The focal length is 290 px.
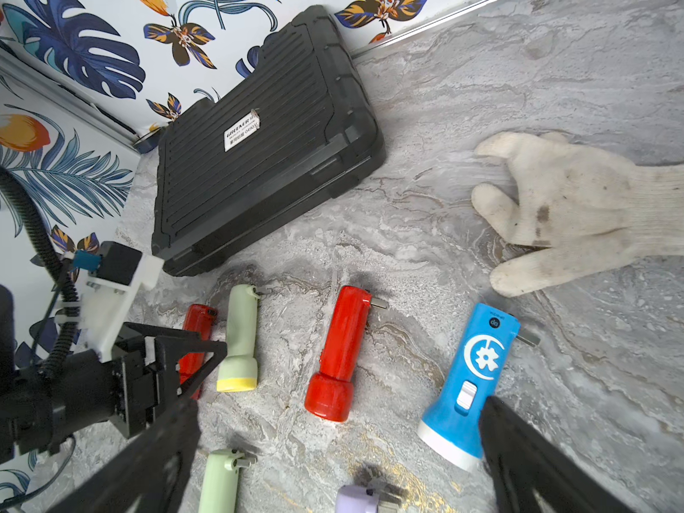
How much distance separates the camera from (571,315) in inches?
9.64

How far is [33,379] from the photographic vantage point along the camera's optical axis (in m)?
0.221

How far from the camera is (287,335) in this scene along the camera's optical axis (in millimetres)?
367

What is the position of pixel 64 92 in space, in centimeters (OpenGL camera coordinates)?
(-62.8, 34.6, -64.1)

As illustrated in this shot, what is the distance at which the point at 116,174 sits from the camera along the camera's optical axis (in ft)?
2.409

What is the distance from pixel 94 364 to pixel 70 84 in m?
0.720

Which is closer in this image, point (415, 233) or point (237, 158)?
point (415, 233)

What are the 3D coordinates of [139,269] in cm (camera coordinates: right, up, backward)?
(-19.2, -1.1, -27.2)

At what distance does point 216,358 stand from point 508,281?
0.317 metres

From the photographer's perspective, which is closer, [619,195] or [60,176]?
[619,195]

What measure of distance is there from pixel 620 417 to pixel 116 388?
1.346 ft

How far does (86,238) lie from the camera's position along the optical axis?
675 millimetres

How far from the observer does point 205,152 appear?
1.459 ft

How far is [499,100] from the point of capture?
333 millimetres

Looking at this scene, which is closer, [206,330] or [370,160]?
[370,160]

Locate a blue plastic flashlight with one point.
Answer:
(472, 378)

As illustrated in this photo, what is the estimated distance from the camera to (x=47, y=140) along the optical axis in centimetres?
61.9

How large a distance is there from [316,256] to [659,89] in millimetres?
381
